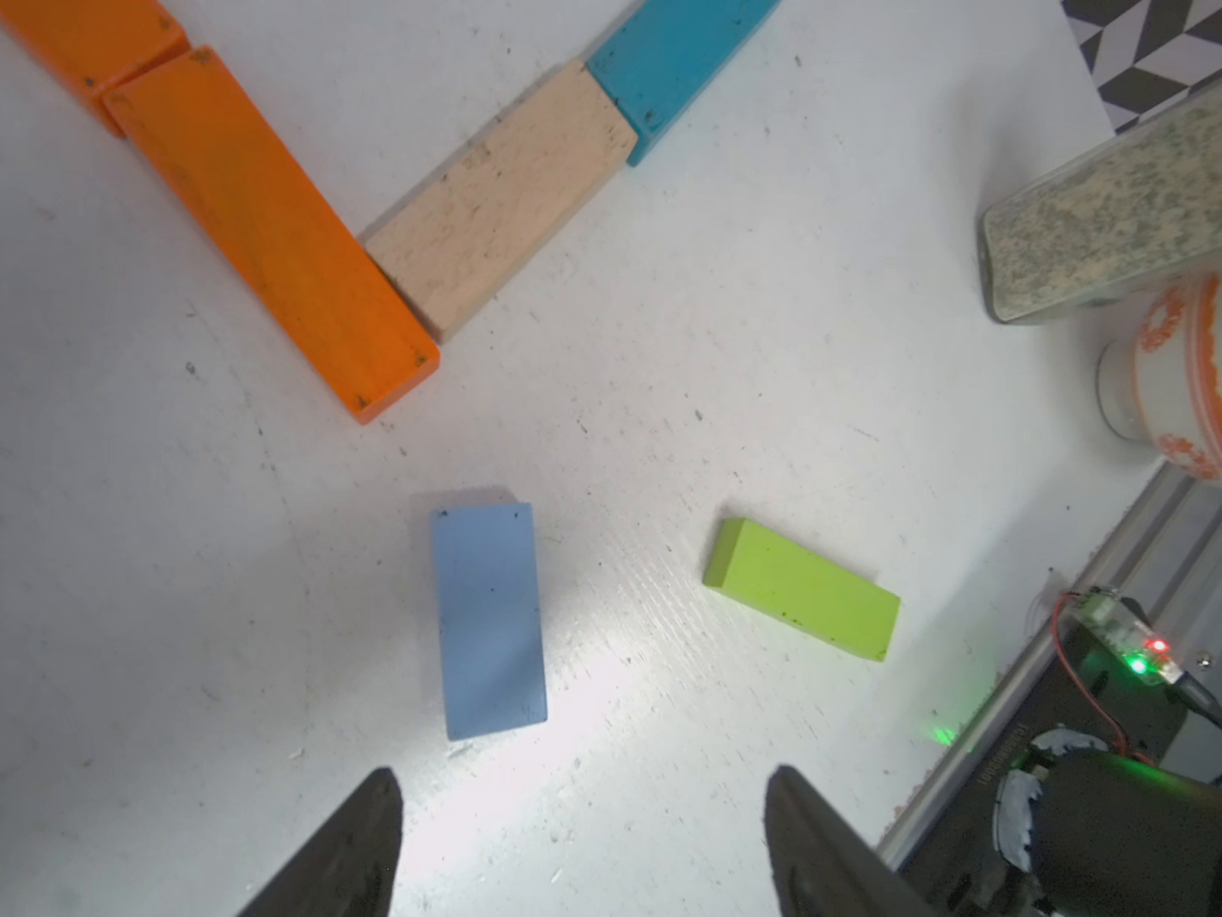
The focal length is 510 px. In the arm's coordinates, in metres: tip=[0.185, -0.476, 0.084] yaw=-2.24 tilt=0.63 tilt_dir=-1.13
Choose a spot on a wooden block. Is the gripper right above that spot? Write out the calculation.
Wooden block: pixel (499, 198)
Spot straight below the gripper: (497, 690)
Error right in the picture ≈ -0.001 m
Error up in the picture ≈ 0.134 m
Picture right, in the arm's axes = (cos(yaw), sin(yaw)) = (cos(-2.24), sin(-2.24)) = (-0.620, -0.784)
Picture up, in the arm's axes = (-sin(yaw), cos(yaw)) = (0.784, -0.620)
Move = error right × picture right + error up × picture up = -0.001 × (-0.620, -0.784) + 0.134 × (0.784, -0.620) = (0.106, -0.082) m
Target = tip + move = (0.185, -0.476) + (0.106, -0.082) = (0.291, -0.558) m
Distance to move = √(0.106² + (-0.082)²) = 0.134 m
Lined up (within 0.02 m)? 0.134 ≥ 0.02, so no
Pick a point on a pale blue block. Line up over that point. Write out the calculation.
Pale blue block: pixel (487, 621)
Spot straight below the gripper: (497, 690)
Error right in the picture ≈ -0.003 m
Error up in the picture ≈ 0.018 m
Picture right, in the arm's axes = (cos(yaw), sin(yaw)) = (cos(-2.24), sin(-2.24)) = (-0.620, -0.784)
Picture up, in the arm's axes = (-sin(yaw), cos(yaw)) = (0.784, -0.620)
Move = error right × picture right + error up × picture up = -0.003 × (-0.620, -0.784) + 0.018 × (0.784, -0.620) = (0.016, -0.009) m
Target = tip + move = (0.185, -0.476) + (0.016, -0.009) = (0.201, -0.485) m
Distance to move = √(0.016² + (-0.009)²) = 0.018 m
Lined up before the move (within 0.02 m)? 0.018 < 0.02, so yes
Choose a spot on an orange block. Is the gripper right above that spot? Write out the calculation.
Orange block: pixel (266, 230)
Spot straight below the gripper: (497, 690)
Error right in the picture ≈ -0.062 m
Error up in the picture ≈ 0.112 m
Picture right, in the arm's axes = (cos(yaw), sin(yaw)) = (cos(-2.24), sin(-2.24)) = (-0.620, -0.784)
Picture up, in the arm's axes = (-sin(yaw), cos(yaw)) = (0.784, -0.620)
Move = error right × picture right + error up × picture up = -0.062 × (-0.620, -0.784) + 0.112 × (0.784, -0.620) = (0.126, -0.021) m
Target = tip + move = (0.185, -0.476) + (0.126, -0.021) = (0.311, -0.497) m
Distance to move = √(0.126² + (-0.021)²) = 0.128 m
Lined up (within 0.02 m)? 0.128 ≥ 0.02, so no
